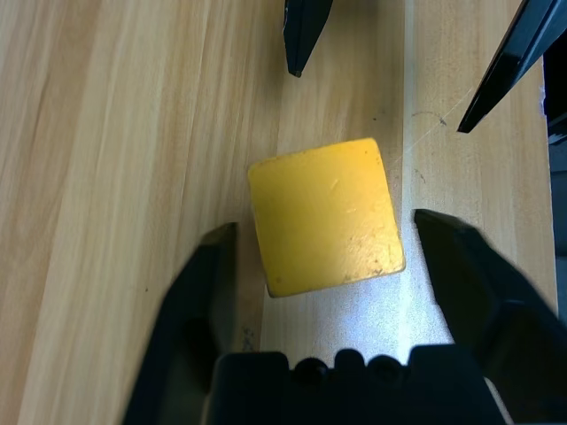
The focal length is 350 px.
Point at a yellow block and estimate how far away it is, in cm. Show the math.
Location: (328, 230)
Opposite edges: (309, 151), (338, 285)
Apparent span = √((338 − 309)² + (285 − 151)²) = 137 px
Real span ≈ 4.4 cm
Depth = focal length × real span / apparent span = 350 × 4.4 / 137 = 11.2 cm
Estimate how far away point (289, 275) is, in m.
0.110
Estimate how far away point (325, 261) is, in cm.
10.9
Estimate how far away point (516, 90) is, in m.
0.226
